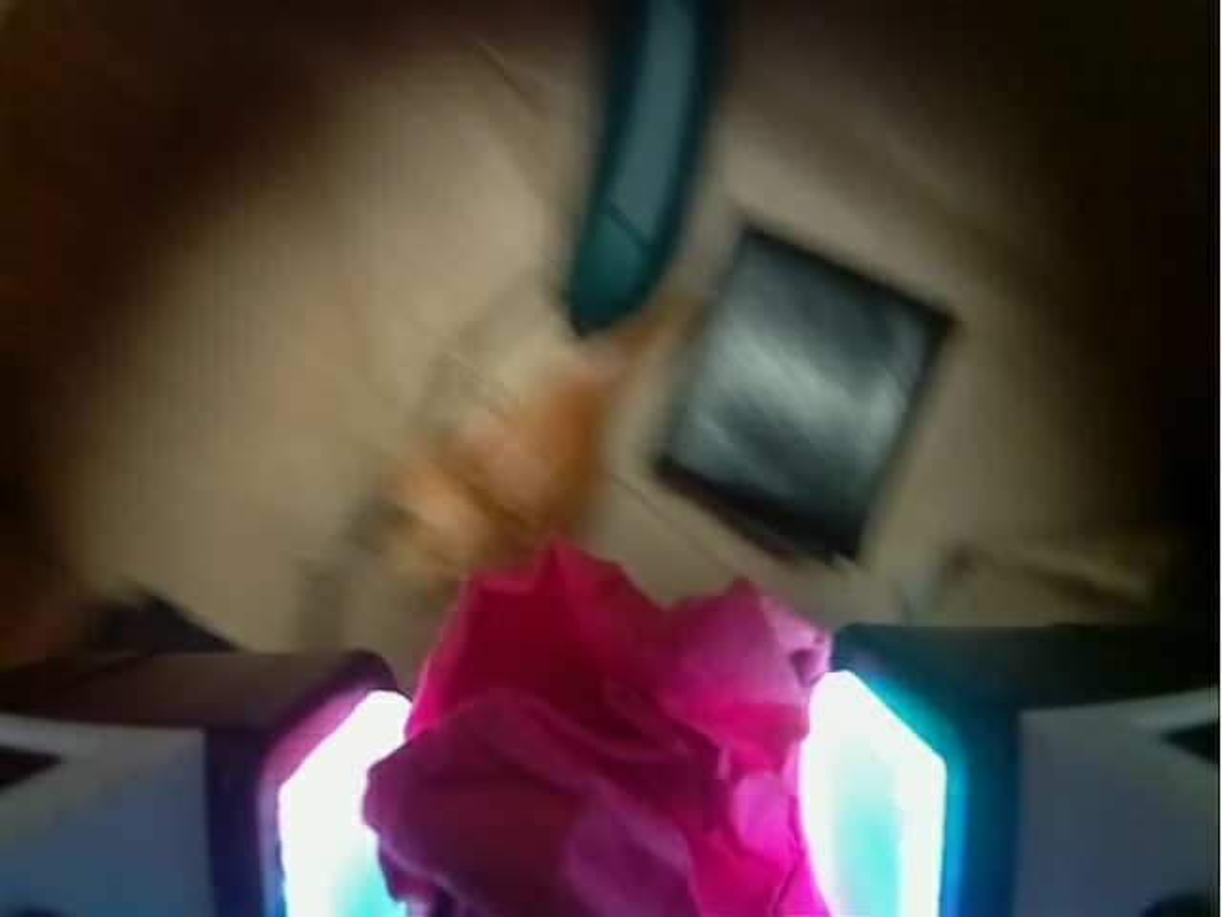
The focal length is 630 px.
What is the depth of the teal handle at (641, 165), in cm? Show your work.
Actual span ≈ 1.9 cm
Edges: (595, 157), (694, 176)
Span in pixels = √((694 - 595)² + (176 - 157)²) = 101 px
Distance from the camera = focal length · actual span / span in pixels = 630 · 1.9 / 101 = 11.9 cm
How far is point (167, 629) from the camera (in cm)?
14.4
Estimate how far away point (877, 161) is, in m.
0.117
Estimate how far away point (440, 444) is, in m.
0.135
